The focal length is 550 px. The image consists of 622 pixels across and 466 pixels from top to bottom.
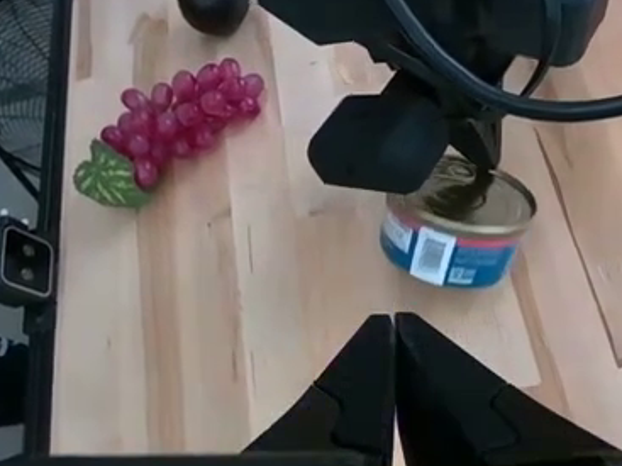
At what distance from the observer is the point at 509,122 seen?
1.247 feet

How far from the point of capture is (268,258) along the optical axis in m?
0.387

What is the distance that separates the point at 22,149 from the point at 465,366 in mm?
1434

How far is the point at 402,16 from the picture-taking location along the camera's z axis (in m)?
0.179

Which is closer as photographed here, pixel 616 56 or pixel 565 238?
pixel 565 238

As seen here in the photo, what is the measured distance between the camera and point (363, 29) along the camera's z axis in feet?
0.618

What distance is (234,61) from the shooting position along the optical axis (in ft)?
1.392

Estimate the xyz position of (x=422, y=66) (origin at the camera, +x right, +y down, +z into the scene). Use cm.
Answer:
(4.8, -7.1, 23.7)

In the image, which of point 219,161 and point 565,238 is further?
point 219,161

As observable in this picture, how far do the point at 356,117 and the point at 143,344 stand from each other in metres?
0.230

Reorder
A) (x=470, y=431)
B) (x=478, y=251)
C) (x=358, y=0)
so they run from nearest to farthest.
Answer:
(x=470, y=431) < (x=358, y=0) < (x=478, y=251)

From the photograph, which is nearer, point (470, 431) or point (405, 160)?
point (470, 431)

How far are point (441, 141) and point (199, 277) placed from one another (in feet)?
0.711

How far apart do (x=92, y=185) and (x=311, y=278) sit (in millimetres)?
171

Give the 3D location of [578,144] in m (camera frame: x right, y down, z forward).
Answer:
(0.180, -0.059, 0.360)

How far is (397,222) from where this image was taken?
0.301 m

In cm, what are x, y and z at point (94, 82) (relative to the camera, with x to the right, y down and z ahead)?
(-18.8, -13.1, 49.9)

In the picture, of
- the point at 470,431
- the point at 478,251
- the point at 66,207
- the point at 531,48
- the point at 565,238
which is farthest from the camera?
the point at 66,207

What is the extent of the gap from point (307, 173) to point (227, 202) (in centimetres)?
6.3

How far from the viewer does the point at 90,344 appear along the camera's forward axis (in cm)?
39.6

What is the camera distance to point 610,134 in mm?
357

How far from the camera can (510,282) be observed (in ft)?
1.105

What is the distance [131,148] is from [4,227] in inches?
3.97
